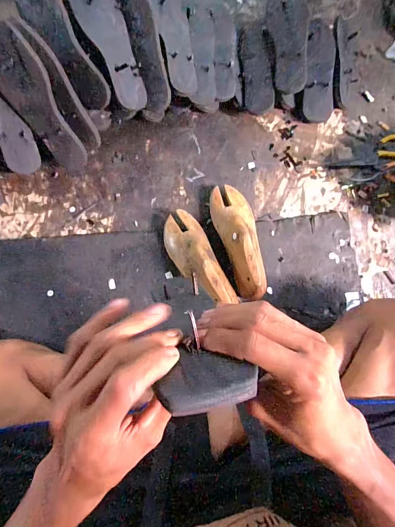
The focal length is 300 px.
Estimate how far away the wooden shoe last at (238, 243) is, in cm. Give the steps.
Edges: (222, 187), (260, 299)
Actual span: about 22.4 cm
Span in the image = sqrt((260 - 222)^2 + (299 - 187)^2) = 118 px
Depth = focal length * actual span / span in the image = 300 * 22.4 / 118 = 56.9 cm
